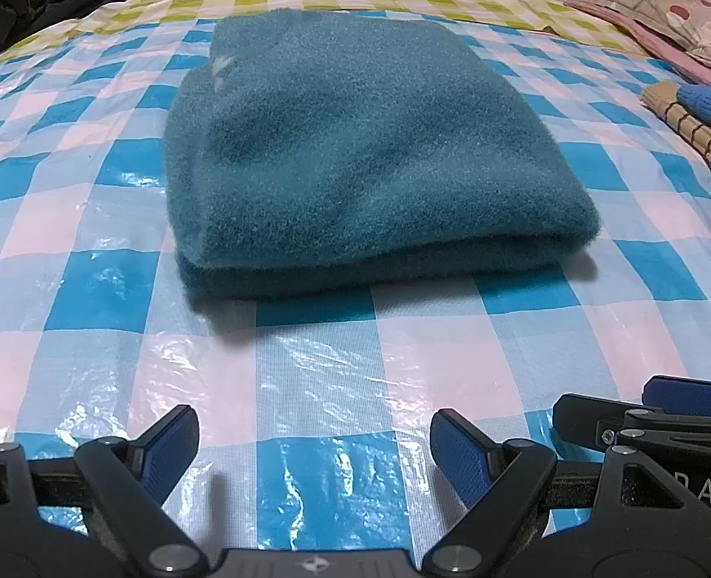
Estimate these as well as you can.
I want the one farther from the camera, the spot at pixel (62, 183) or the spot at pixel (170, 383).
the spot at pixel (62, 183)

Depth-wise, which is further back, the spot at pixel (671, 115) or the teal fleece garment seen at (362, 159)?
the spot at pixel (671, 115)

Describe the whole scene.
A folded, fuzzy teal cloth lies on a shiny sheet checked in blue, white and pale pink. Black gripper fingers with blue pads reach in from the bottom, and another black gripper part is at the lower right. Other fabrics and a yellow-green checked covering are partly visible along the far edge.

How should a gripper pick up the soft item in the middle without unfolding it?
Pinch all the layers together at a folded edge and lift slowly, so it stays folded.

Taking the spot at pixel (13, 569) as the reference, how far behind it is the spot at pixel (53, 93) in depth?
roughly 35.6 cm

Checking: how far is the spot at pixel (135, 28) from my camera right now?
roughly 58.0 cm

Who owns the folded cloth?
The photo can't show who owns it.

